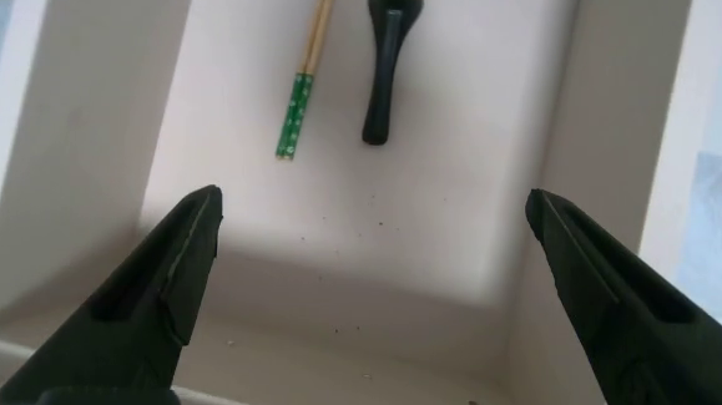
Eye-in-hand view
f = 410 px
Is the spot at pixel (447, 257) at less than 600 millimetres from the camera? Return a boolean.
true
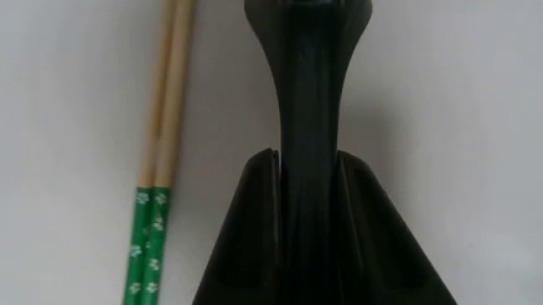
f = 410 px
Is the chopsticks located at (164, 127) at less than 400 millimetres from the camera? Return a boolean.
true
